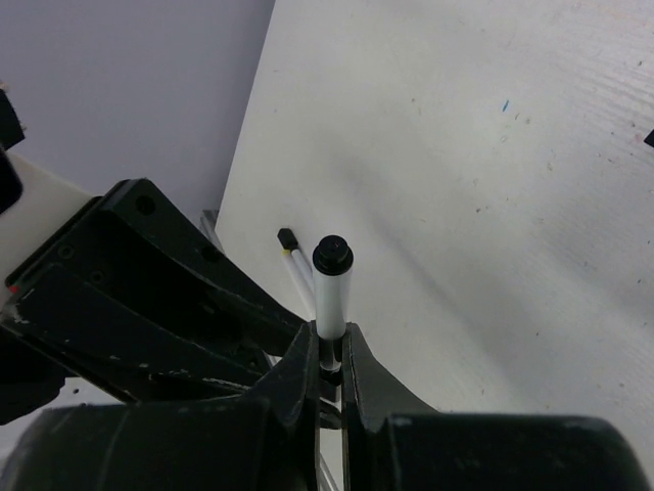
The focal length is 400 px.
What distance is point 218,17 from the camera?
0.492m

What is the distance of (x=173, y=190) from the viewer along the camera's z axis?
0.617 metres

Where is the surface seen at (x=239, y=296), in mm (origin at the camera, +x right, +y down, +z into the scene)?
(-40, 18, 167)

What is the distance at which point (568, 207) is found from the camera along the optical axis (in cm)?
20.9

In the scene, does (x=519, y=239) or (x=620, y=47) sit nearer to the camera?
(x=620, y=47)

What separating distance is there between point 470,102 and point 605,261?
126 millimetres

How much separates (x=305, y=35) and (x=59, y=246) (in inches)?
14.19

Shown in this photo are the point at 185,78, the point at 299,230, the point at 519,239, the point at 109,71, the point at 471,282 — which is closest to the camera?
the point at 519,239

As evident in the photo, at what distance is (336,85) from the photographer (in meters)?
0.372

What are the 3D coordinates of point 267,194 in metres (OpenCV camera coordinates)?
(-0.082, -0.069, 0.488)

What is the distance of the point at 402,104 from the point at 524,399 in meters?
0.219

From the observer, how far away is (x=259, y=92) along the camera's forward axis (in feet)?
1.664

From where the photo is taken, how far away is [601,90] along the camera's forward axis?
0.644 feet

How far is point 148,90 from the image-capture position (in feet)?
1.672

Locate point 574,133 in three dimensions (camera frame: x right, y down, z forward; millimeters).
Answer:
(124, -61, 206)

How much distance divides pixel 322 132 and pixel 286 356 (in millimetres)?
321

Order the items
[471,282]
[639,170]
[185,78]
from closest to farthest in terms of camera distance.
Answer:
[639,170], [471,282], [185,78]

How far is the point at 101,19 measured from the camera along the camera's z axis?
44.2cm

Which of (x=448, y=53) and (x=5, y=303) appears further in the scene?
(x=448, y=53)

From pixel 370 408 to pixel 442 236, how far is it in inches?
8.60

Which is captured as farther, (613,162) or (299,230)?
(299,230)

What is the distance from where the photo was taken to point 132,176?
1.880 ft

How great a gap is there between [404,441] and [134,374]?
14.6cm
